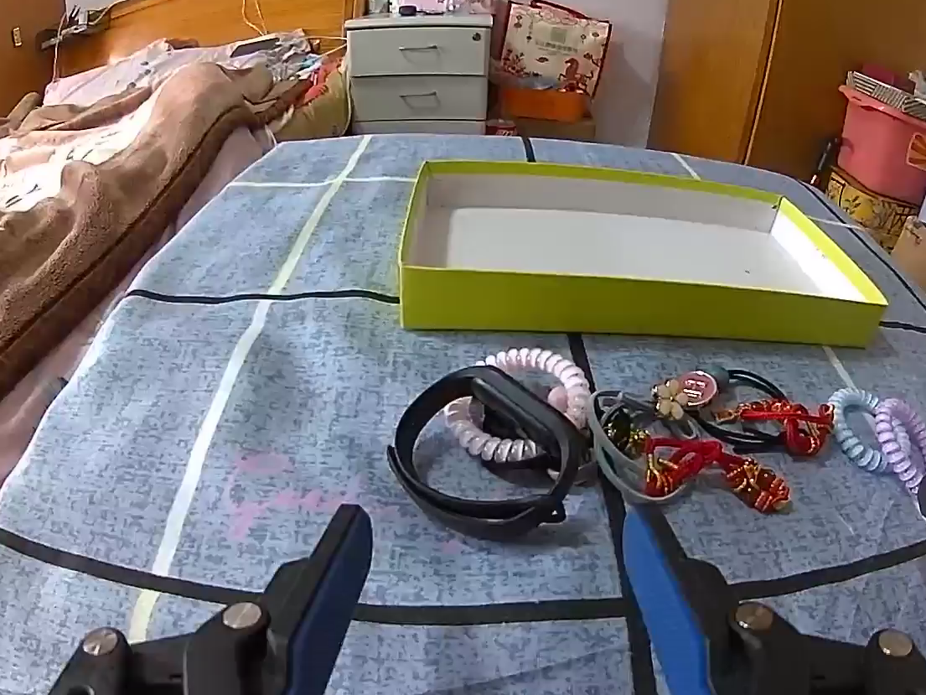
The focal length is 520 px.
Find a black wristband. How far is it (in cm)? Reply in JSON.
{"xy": [495, 520], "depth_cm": 15.7}
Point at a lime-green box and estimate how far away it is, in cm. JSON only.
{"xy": [528, 247], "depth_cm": 30.4}
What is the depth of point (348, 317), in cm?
24.1
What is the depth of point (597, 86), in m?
1.515
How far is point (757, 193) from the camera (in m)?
0.343
